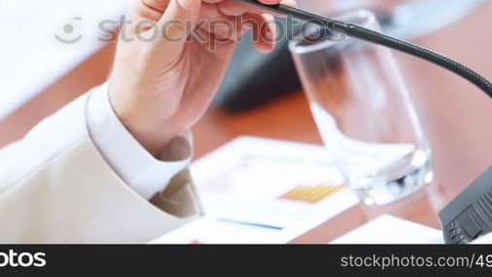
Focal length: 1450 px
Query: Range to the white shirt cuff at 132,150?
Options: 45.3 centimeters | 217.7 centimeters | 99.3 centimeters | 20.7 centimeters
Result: 99.3 centimeters
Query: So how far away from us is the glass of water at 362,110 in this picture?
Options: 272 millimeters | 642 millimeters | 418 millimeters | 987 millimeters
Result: 987 millimeters
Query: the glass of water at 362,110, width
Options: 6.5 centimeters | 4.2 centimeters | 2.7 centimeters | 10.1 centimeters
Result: 6.5 centimeters
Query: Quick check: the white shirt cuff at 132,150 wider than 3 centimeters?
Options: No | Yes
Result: Yes
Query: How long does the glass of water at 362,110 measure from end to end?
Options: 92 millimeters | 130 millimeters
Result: 130 millimeters
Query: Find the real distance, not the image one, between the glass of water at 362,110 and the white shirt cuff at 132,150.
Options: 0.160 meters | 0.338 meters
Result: 0.160 meters
